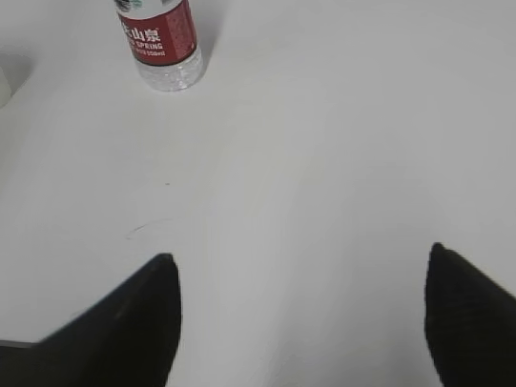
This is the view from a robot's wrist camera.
With respect to the fingers, the bottle at (x=151, y=1) is located on the left.
In the gripper's camera frame, the direction toward the bottle at (x=151, y=1) is up.
Projected onto the approach axis, the distance from the fingertips to the bottle at (x=151, y=1) comes to 31.3 cm.
